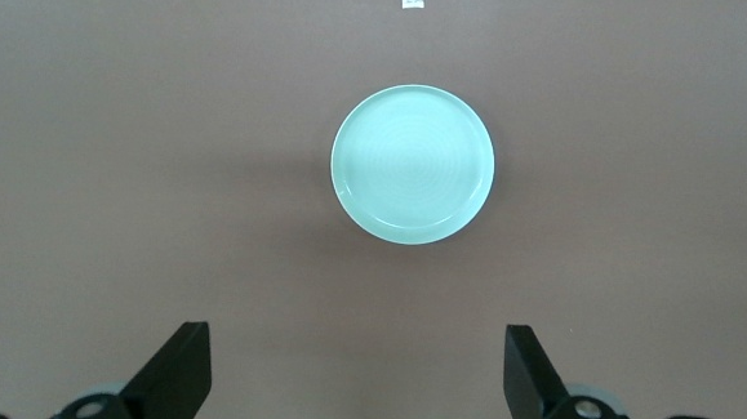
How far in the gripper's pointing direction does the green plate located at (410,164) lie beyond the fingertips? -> approximately 0.419 m
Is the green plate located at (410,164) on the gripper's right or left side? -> right
